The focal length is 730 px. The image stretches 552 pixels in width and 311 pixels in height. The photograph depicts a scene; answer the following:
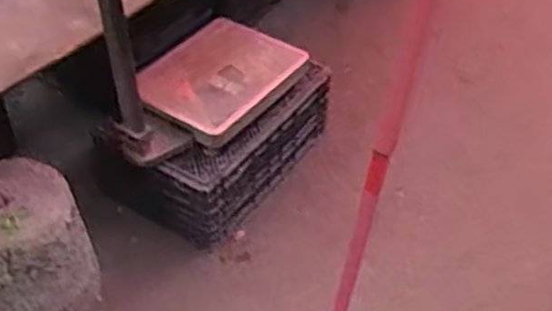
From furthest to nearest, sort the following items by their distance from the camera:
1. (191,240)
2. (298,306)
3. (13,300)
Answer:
(191,240)
(298,306)
(13,300)

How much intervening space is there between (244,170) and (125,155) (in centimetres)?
30.2

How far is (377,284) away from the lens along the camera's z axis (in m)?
1.825

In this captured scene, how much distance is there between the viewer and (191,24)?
227.0 cm

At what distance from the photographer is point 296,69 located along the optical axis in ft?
6.293

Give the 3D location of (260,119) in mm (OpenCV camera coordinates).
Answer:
(-41, -93, 1890)

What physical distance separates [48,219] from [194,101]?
0.435 metres

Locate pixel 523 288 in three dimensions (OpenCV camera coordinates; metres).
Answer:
(0.595, 0.320, 1.746)

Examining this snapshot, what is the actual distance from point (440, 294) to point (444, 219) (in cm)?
24.2

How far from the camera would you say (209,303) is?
5.949ft

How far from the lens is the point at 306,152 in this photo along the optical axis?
214.9cm

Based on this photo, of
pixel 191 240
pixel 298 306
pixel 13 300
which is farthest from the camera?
pixel 191 240

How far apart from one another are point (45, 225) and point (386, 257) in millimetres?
836

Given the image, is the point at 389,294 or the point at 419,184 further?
the point at 419,184

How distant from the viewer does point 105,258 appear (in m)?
1.927

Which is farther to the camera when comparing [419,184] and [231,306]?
[419,184]

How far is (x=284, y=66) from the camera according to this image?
6.220ft

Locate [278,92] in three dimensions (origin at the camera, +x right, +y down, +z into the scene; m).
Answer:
(0.006, -0.164, 1.916)

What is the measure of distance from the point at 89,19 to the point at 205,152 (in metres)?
0.433

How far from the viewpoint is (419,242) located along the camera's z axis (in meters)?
1.891

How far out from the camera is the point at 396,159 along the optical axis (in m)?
2.063

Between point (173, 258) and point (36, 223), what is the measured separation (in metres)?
0.459
